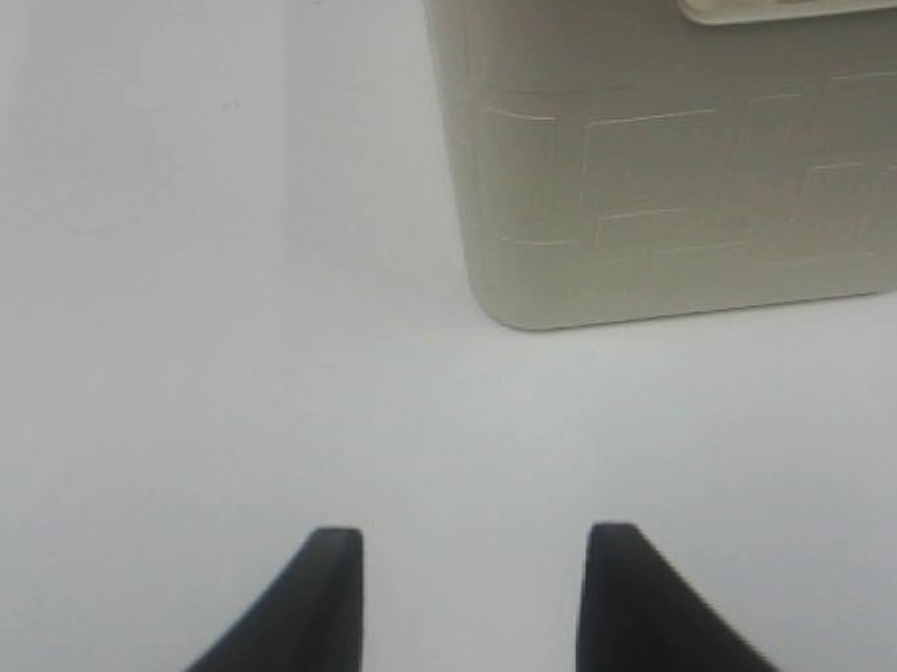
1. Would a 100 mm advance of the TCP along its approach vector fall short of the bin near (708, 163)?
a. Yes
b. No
a. Yes
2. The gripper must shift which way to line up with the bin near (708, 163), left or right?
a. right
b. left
a. right
